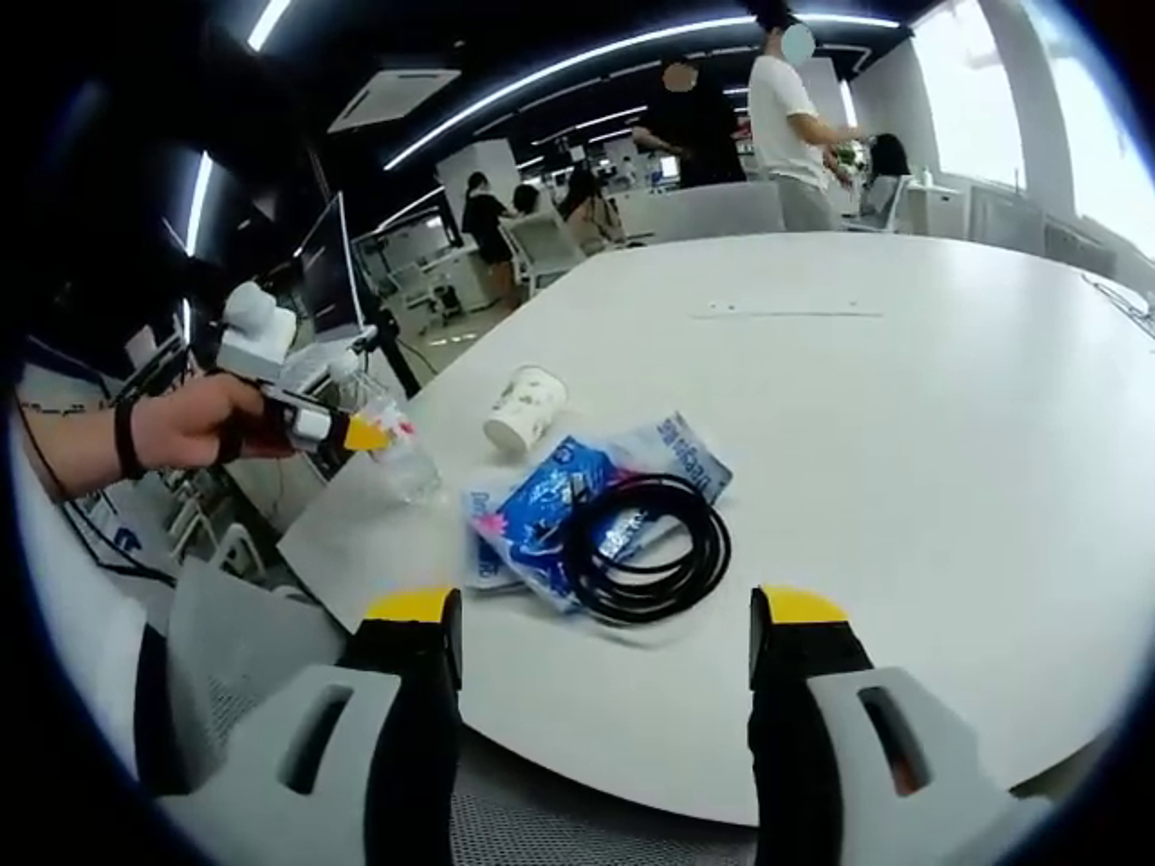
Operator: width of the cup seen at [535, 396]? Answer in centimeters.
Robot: Around 5.8 centimeters, I'd say.
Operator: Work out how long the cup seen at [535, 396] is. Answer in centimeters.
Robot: About 9.5 centimeters.
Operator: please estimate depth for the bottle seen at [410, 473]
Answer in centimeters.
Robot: Close to 34.5 centimeters.
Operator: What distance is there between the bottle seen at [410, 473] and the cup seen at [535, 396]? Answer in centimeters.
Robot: Just about 15.1 centimeters.
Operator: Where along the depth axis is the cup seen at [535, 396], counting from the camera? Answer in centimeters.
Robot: I'd estimate 38.7 centimeters.
